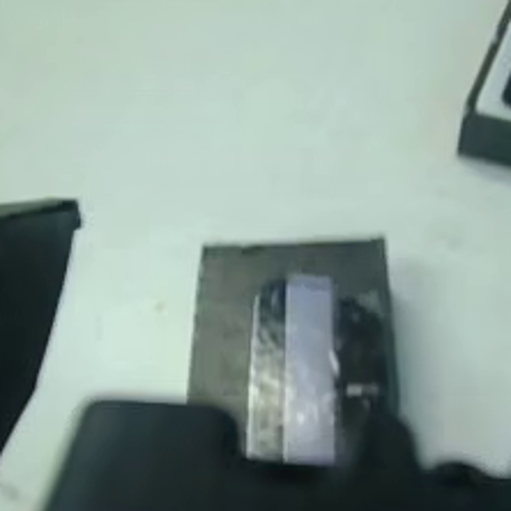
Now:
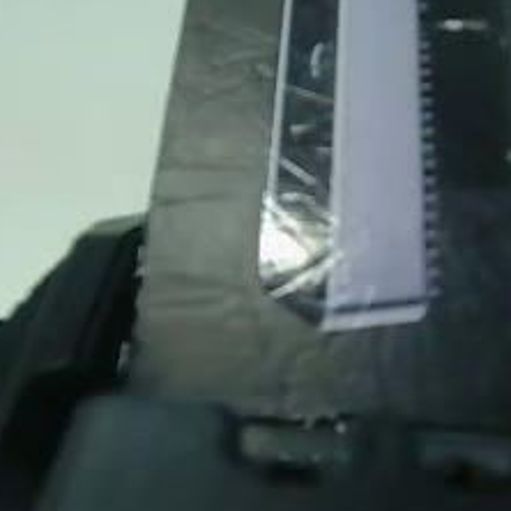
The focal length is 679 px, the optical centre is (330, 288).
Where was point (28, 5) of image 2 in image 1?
[180, 64]
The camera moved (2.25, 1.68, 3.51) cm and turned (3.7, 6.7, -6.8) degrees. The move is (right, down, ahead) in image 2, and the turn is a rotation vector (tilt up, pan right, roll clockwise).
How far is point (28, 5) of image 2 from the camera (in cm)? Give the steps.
Same point in image 1: (180, 64)
Lens distortion: small
Without the rotation = (180, 64) rotated by (-3.7, -6.7, 6.8) degrees = (124, 85)
Parallax in x = 124 - 28 = 96 px
Pixels from centre = 124 - 330 = -206 px
Depth = (focal length · move right - pixels from centre · move ahead) / parallax = (679 · 2.25 - (-206) · 3.51) / 96 = (1527.75 - (-723.06)) / 96 = 2250.81 / 96 = 23.4 cm
